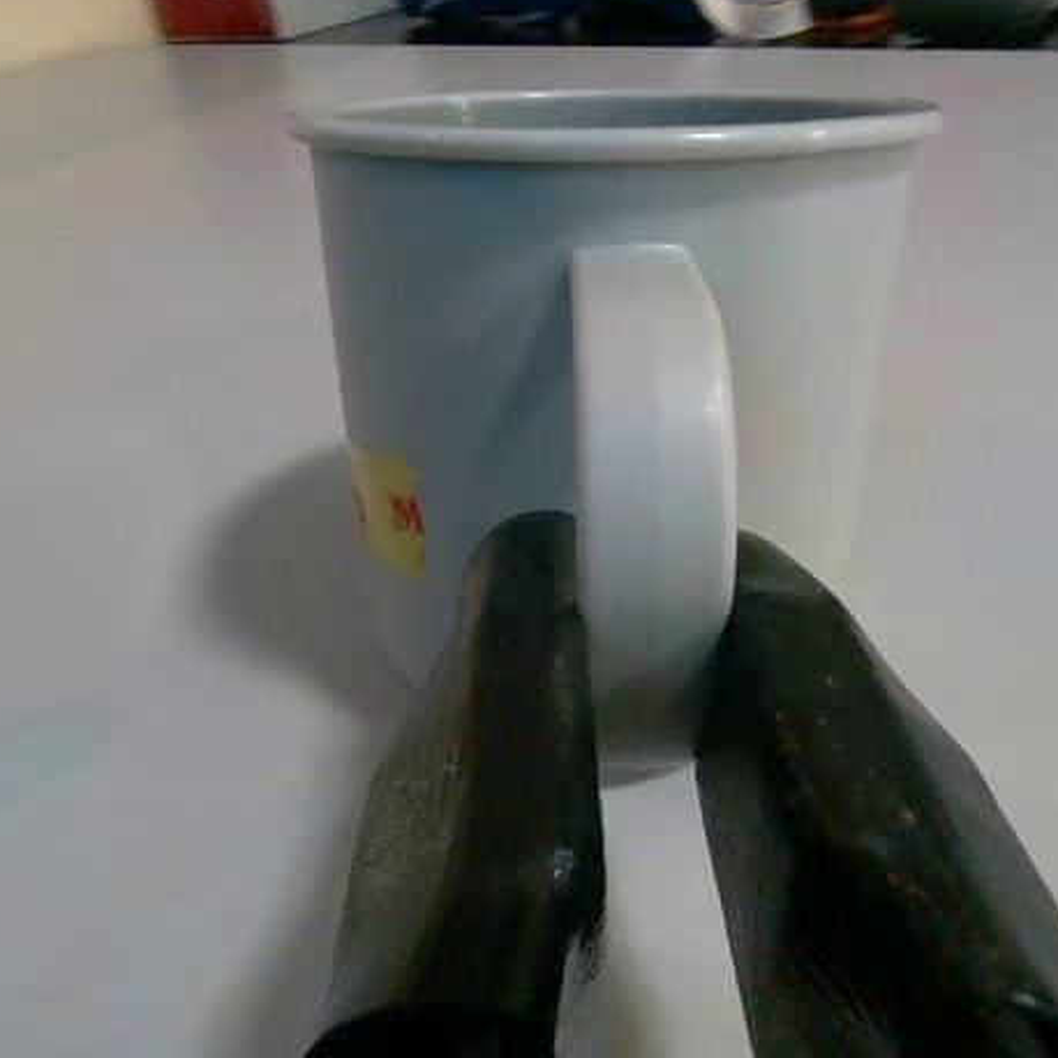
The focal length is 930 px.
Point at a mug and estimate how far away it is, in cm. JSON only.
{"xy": [608, 301], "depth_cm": 8.5}
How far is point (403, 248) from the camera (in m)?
0.110
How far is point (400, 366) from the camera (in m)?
0.119
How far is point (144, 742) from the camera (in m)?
0.141
